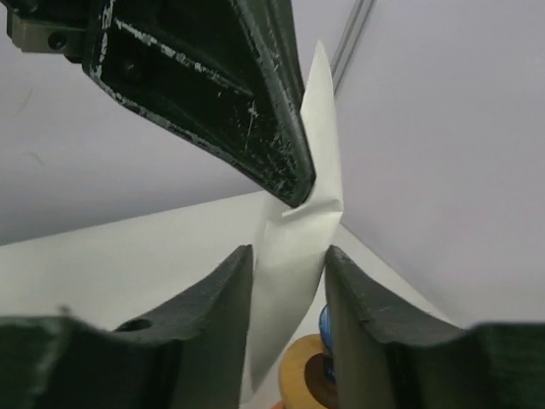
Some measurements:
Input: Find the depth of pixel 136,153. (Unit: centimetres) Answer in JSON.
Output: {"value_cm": 70.9}
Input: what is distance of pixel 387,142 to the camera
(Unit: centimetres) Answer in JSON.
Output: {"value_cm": 83.4}
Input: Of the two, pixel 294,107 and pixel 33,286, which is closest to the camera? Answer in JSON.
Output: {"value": "pixel 294,107"}
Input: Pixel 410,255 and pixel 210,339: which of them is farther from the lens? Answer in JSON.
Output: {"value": "pixel 410,255"}
